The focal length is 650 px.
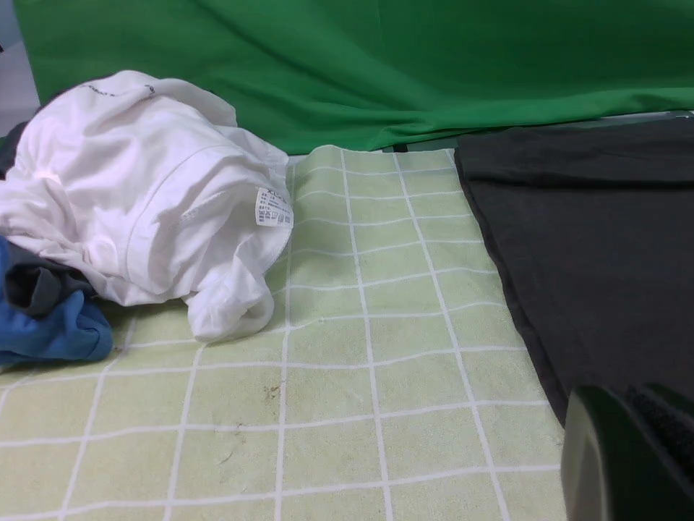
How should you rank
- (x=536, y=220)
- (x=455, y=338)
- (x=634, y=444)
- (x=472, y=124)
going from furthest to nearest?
(x=472, y=124) → (x=536, y=220) → (x=455, y=338) → (x=634, y=444)

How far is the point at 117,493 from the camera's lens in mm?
297

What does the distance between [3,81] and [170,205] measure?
561mm

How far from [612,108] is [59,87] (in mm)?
487

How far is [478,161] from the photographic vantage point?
0.529 meters

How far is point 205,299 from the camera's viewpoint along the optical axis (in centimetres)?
37.4

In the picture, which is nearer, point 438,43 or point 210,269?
point 210,269

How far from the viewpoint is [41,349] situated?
356 mm

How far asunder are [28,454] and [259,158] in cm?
22.3

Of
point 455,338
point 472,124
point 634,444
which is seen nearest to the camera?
point 634,444

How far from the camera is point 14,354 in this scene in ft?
1.193

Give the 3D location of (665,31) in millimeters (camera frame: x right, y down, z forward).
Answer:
(268, -192, 547)

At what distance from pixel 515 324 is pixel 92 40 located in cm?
42.0

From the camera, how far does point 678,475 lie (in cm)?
9.0

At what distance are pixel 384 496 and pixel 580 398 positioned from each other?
0.194 meters

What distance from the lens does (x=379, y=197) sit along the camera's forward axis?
51.8 cm

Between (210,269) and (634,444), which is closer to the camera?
(634,444)

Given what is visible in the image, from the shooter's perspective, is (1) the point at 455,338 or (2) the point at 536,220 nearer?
(1) the point at 455,338

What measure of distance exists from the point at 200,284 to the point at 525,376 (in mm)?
190

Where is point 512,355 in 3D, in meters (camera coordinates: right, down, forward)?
(0.090, 0.052, 0.352)

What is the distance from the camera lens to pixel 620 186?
49.9 centimetres

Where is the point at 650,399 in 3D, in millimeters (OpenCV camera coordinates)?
(50, 23, 106)

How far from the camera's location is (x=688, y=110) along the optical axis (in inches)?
23.46
